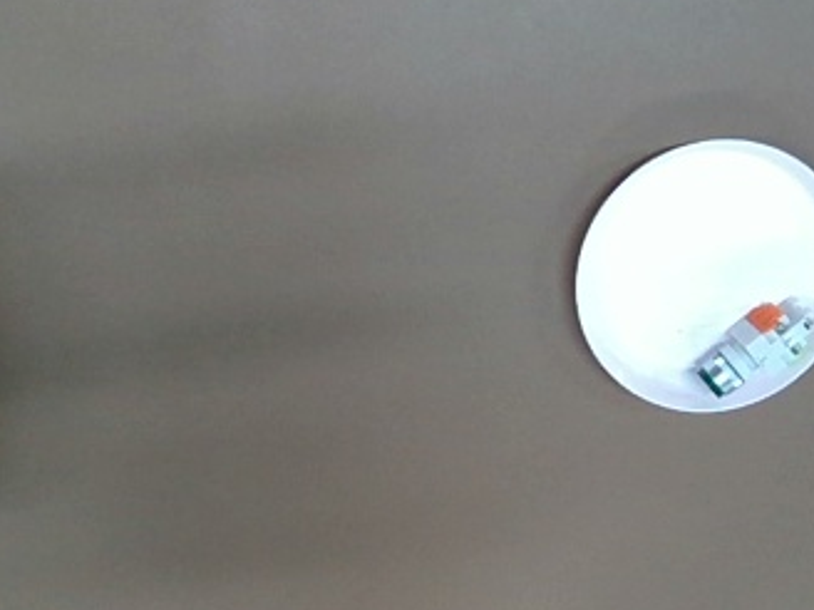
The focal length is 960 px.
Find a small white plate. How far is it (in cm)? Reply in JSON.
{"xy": [720, 229], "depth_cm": 63.6}
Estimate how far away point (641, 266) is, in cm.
63.9
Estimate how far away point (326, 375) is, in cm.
65.5
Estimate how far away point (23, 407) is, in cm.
65.1
